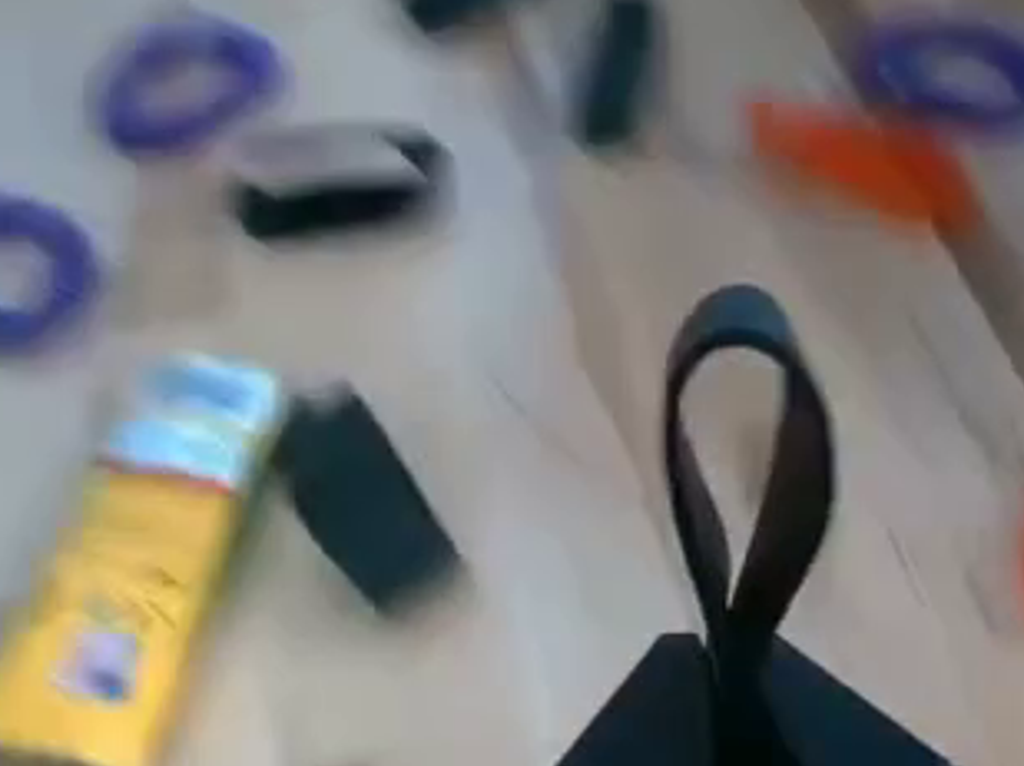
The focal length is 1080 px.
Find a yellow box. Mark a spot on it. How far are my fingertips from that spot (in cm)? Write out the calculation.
Where the fingertips would meet: at (738, 668), depth ≈ 10.9 cm
Yellow box: at (117, 611), depth ≈ 21.3 cm
Ahead = object depth - fingertip depth = 21.3 - 10.9 = 10.4 cm
Right of the fingertips ≈ -11.3 cm
Down from the fingertips ≈ 0.7 cm
Distance = √(ahead² + right² + down²) = √(10.4² + (-11.3)² + 0.7²) = 15.4 cm
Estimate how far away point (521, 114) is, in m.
0.311
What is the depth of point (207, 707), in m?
0.221
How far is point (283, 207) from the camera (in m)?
0.284
